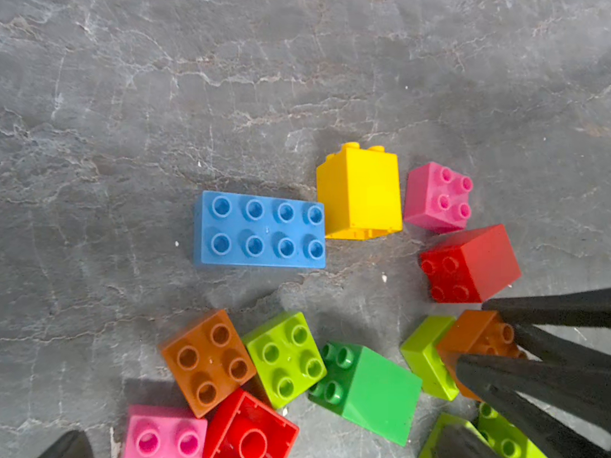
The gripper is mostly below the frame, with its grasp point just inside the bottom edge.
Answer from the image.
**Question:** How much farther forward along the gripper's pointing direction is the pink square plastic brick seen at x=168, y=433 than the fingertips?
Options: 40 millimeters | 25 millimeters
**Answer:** 40 millimeters

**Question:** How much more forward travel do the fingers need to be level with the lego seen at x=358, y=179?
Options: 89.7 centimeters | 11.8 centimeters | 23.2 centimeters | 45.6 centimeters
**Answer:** 11.8 centimeters

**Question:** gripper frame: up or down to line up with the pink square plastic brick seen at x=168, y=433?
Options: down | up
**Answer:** down

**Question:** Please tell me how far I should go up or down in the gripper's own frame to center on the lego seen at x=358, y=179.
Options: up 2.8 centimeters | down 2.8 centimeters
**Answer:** up 2.8 centimeters

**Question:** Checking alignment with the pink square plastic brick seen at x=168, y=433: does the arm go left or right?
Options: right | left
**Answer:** left

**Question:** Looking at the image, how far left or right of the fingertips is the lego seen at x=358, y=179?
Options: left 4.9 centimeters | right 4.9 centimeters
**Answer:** right 4.9 centimeters

